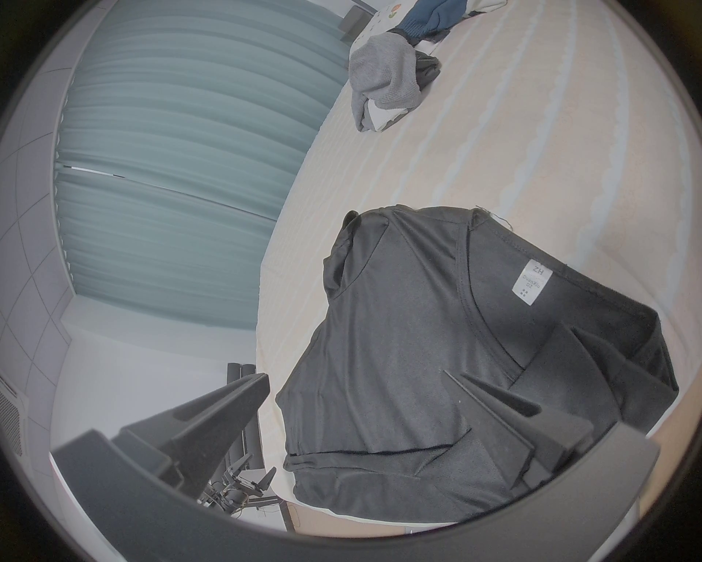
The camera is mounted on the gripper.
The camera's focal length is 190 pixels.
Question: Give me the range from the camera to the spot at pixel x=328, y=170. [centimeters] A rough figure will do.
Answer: 55 centimeters.

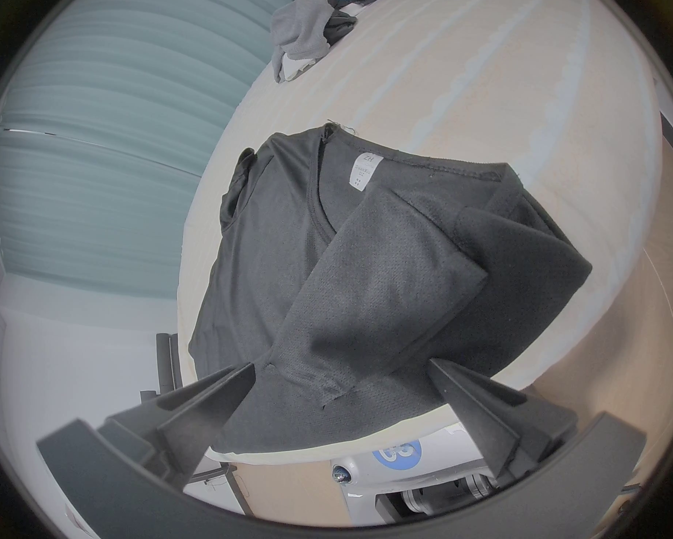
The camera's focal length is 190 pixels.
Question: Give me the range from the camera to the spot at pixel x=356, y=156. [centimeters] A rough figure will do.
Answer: 15 centimeters.

